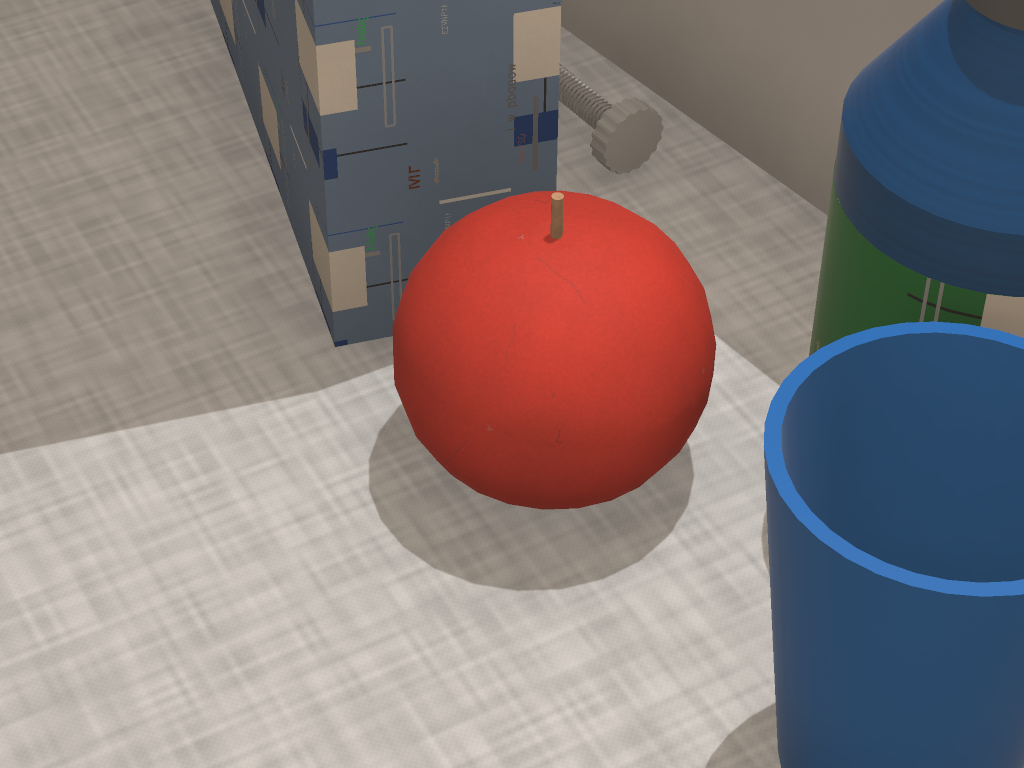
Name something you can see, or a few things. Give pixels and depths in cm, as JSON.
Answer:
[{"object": "bolt", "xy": [614, 125], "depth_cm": 56.3}]

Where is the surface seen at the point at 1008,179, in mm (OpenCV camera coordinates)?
(88, -36, 399)

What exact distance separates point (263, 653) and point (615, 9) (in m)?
0.224

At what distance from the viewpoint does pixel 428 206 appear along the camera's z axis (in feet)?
1.657

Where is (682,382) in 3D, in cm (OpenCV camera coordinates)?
(3.5, 0.0, 45.8)

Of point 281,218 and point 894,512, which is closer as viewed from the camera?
point 894,512

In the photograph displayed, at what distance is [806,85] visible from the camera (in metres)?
0.548

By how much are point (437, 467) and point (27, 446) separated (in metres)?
0.092

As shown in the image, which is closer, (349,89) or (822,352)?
(822,352)

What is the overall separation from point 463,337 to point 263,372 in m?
0.085

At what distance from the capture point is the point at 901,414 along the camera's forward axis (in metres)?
0.416

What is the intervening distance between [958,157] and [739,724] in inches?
4.83

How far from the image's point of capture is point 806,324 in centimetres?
53.4

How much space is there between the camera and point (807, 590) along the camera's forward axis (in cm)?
38.2

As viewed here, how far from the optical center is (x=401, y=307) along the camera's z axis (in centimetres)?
47.0

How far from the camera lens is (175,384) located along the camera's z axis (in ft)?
1.696

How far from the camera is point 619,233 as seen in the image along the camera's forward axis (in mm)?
461

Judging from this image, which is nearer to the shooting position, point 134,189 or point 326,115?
point 326,115
